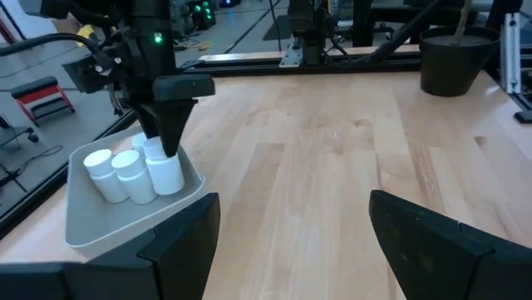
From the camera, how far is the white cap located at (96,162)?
~34.9 centimetres
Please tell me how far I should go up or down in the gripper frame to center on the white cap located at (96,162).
7.4 centimetres down
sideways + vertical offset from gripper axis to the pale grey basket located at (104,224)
22.8 centimetres to the left, 15.4 centimetres down
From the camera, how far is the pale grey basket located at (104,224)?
~35.4 centimetres
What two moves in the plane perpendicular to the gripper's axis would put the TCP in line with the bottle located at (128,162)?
19.1 centimetres to the left, 7.4 centimetres down
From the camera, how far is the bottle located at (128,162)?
~34.4 centimetres
